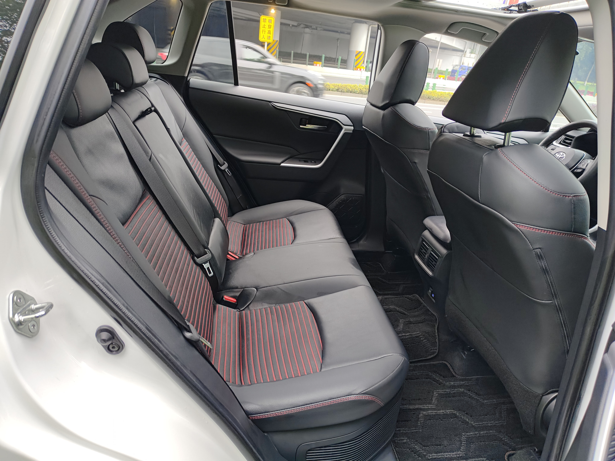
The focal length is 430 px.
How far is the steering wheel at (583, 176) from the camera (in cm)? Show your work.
Endpoints: (542, 140), (596, 224)
Actual span: about 43.2 cm
Span in pixels = sqrt((596 - 542)^2 + (224 - 140)^2) = 100 px
Distance = focal length * actual span / span in pixels = 430 * 43.2 / 100 = 185.8 cm
